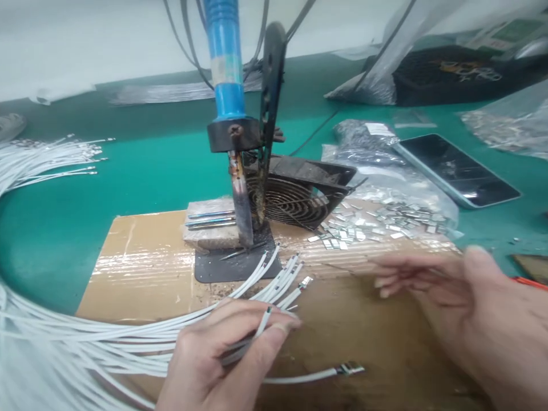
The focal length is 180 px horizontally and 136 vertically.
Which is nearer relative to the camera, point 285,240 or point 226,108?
point 226,108

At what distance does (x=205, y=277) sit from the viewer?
0.697 feet

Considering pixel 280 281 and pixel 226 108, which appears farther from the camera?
pixel 280 281

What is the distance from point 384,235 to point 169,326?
291 mm

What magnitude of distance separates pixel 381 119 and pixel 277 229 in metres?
0.43

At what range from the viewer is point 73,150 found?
0.34 m

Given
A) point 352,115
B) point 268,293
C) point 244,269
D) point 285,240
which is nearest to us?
point 268,293

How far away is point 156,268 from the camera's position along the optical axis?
0.703 ft

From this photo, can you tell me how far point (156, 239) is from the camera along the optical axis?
239 millimetres

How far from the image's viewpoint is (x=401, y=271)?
200mm

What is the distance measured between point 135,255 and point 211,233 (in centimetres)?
13.8

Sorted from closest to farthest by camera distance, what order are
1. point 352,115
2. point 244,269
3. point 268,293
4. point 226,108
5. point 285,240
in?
point 226,108, point 268,293, point 244,269, point 285,240, point 352,115

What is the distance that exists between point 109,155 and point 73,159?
3.40 inches

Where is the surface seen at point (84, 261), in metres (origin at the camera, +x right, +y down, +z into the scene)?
(-0.275, 0.112, 0.207)

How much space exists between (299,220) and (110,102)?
0.80 m

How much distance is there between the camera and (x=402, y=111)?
0.49 m

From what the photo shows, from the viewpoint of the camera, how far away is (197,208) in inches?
8.65

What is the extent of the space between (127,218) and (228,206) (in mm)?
190

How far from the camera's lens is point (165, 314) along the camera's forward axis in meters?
0.18

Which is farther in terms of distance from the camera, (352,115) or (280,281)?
(352,115)

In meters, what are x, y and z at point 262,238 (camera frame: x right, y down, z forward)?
(-0.017, 0.060, 0.254)

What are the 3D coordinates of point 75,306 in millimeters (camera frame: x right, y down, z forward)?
(-244, 169, 172)

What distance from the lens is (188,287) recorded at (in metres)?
0.20
